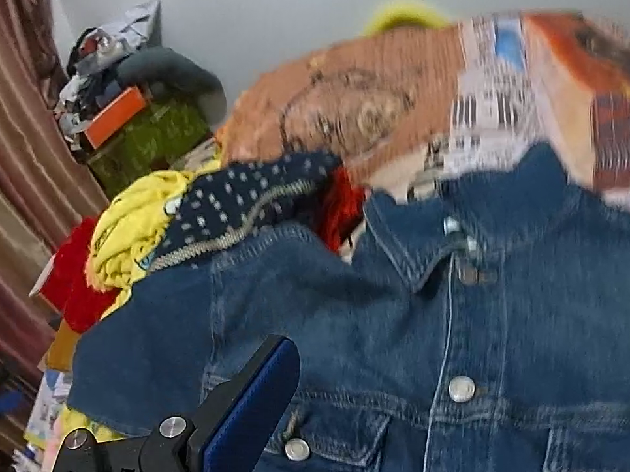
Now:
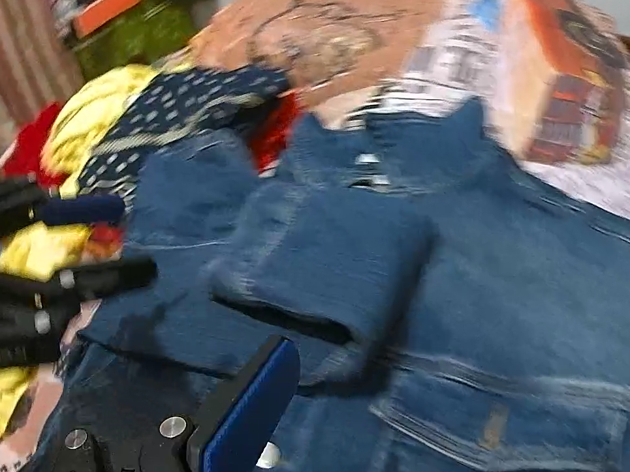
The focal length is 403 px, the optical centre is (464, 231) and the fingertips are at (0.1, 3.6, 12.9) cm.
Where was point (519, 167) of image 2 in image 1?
[603, 201]
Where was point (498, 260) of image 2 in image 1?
[612, 297]
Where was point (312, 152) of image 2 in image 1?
[394, 230]
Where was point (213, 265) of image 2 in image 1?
[310, 363]
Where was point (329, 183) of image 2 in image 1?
[422, 258]
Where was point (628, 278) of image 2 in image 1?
out of view
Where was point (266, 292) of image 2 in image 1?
[377, 382]
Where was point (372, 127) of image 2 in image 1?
[450, 193]
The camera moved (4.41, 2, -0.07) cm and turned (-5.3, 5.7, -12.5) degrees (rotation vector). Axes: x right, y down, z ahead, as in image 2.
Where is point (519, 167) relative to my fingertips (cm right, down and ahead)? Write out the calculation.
Same point in image 1: (603, 201)
Lens distortion: too large to triangulate
Depth: about 32.9 cm
Right of the camera = (x - centre x) * depth / focal length = (519 - 464) * 32.9 / 403 = 4.5 cm
Down from the camera = (y - centre y) * depth / focal length = (167 - 231) * 32.9 / 403 = -5.2 cm
Offset = (right, down, depth) - fingertips = (4.5, -5.2, 32.9) - (0.1, 3.6, 12.9) = (4.4, -8.8, 20.0) cm
Between the fingers? no
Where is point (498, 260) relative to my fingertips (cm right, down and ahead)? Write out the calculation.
Same point in image 1: (612, 297)
Lens distortion: too large to triangulate
Depth: about 27.6 cm
Right of the camera = (x - centre x) * depth / focal length = (498 - 464) * 27.6 / 403 = 2.3 cm
Down from the camera = (y - centre y) * depth / focal length = (260 - 231) * 27.6 / 403 = 2.0 cm
Offset = (right, down, depth) - fingertips = (2.3, 2.0, 27.6) - (0.1, 3.6, 12.9) = (2.2, -1.6, 14.7) cm
Between the fingers? no
